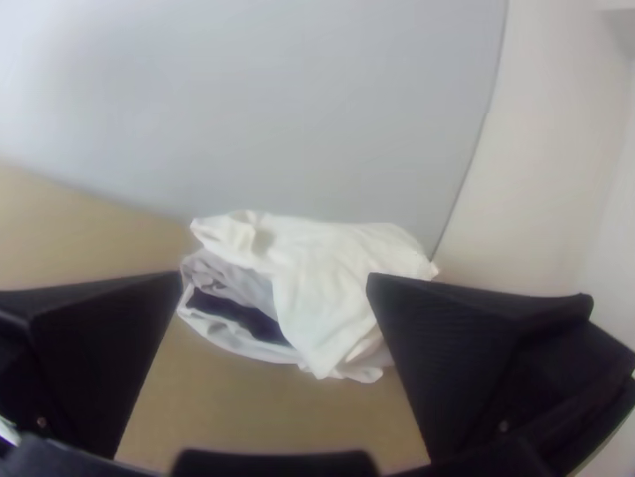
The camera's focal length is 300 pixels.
Can you tell how far pixel (450, 118) is from the camera?
Options: 27.9 in | 13.9 in | 56.0 in
27.9 in

Is pixel (110, 99) less than 11 in from the camera?
Options: No | Yes
No

From the camera, how far is pixel (397, 318)?
Options: 5.8 in | 3.6 in
3.6 in

By how much does the camera's distance to pixel (364, 254) exceed its distance to pixel (158, 385)?
Options: 2.6 in | 11.9 in | 7.2 in | 4.3 in
4.3 in

